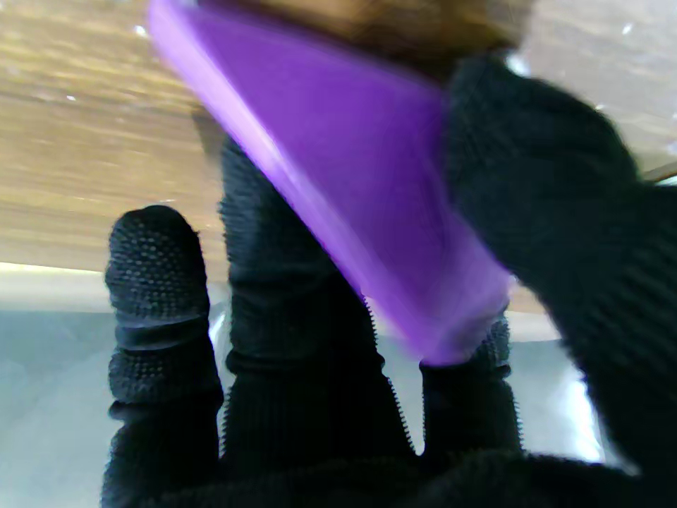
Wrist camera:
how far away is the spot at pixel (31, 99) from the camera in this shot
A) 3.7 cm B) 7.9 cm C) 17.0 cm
B
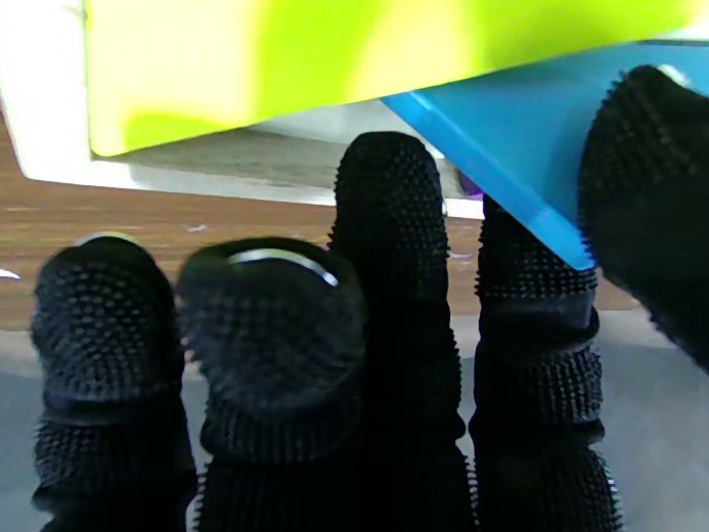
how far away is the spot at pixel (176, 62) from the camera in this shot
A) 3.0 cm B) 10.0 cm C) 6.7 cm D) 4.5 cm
C
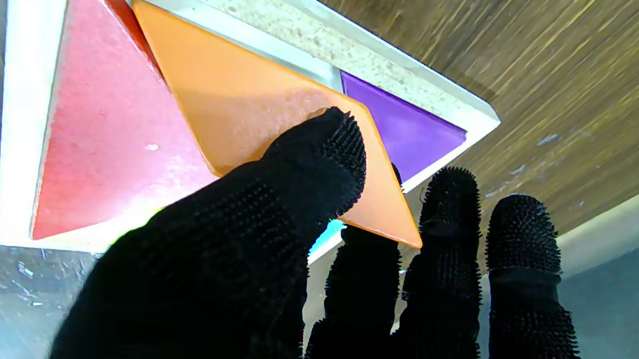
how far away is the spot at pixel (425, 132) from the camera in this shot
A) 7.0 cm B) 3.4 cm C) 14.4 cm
C
